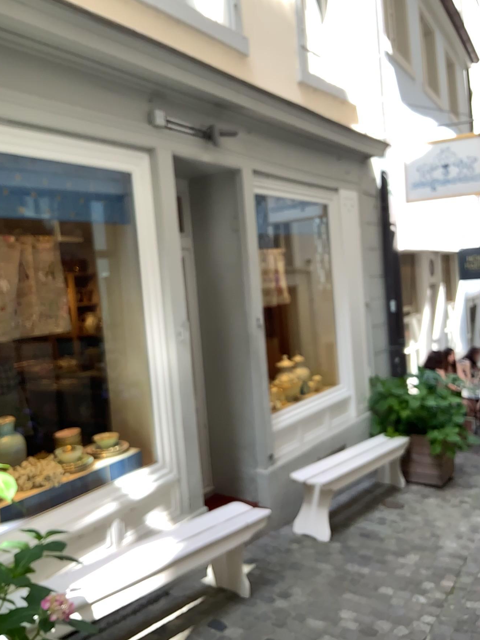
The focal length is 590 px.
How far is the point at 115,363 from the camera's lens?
3.83m

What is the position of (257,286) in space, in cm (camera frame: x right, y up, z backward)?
(13, 25, -444)

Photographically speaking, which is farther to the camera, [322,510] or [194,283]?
[194,283]

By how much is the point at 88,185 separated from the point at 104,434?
1.55m

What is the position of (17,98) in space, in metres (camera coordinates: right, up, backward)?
(-1.04, 1.03, -2.76)

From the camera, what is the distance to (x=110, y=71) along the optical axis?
3.21 metres

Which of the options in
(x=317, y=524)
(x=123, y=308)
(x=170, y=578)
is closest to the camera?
(x=170, y=578)

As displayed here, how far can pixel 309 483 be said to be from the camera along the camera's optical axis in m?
4.43

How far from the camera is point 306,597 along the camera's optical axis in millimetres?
3389

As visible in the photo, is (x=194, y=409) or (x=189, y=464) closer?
(x=189, y=464)

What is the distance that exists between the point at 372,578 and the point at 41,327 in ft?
8.21

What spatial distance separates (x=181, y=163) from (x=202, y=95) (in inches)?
17.8

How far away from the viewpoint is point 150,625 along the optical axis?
302cm

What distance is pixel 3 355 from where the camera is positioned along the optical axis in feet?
10.7

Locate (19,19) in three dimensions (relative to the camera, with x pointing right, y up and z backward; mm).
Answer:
(-960, 1312, -2588)

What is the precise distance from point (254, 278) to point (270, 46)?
1.93 meters

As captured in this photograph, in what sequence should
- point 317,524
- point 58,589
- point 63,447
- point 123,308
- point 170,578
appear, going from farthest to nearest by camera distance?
point 317,524
point 123,308
point 63,447
point 170,578
point 58,589

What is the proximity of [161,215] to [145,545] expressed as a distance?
6.19ft

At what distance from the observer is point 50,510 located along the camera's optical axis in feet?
9.71

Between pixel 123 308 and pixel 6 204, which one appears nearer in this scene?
pixel 6 204

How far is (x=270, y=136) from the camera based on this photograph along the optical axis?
15.5 feet

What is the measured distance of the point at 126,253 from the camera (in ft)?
12.2

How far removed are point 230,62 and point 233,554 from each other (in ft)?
10.4
